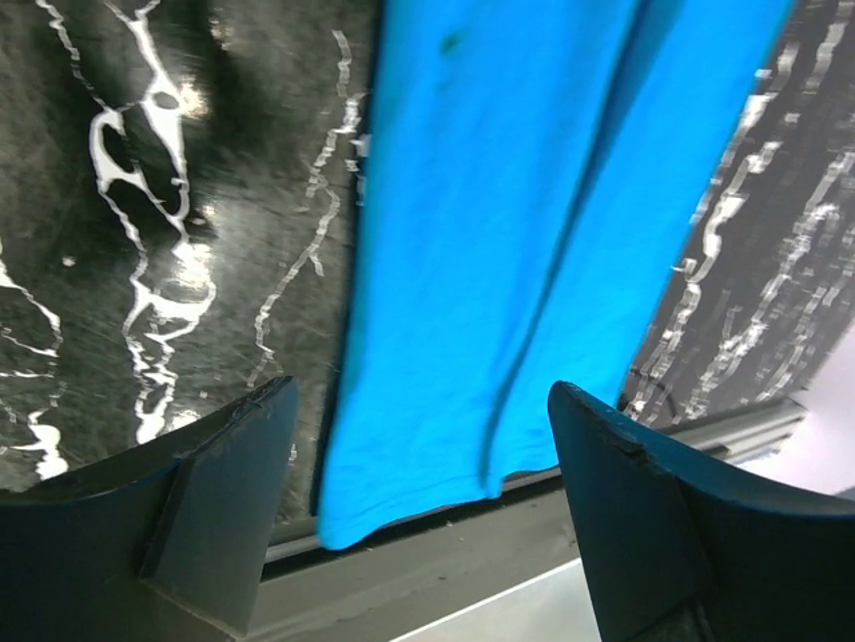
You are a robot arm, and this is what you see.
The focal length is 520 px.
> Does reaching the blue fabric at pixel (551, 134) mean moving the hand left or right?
Right
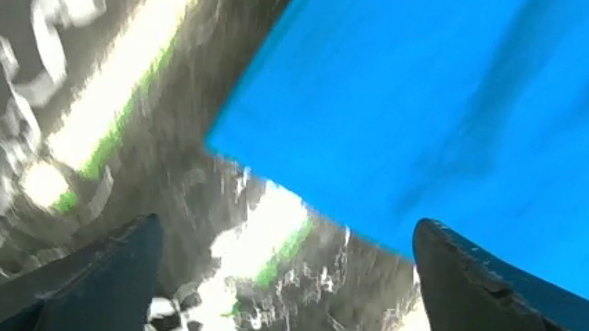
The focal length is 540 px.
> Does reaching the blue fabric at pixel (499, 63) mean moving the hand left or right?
Right
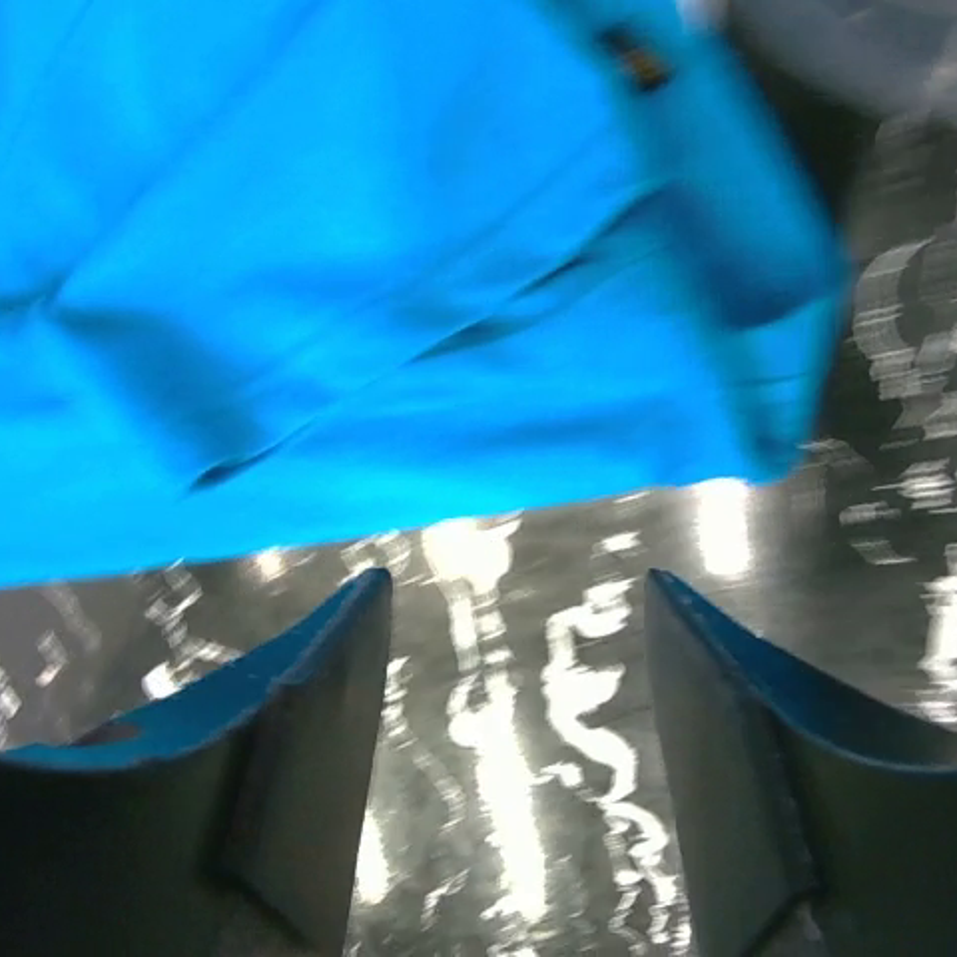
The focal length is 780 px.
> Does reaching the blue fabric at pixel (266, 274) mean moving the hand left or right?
Left
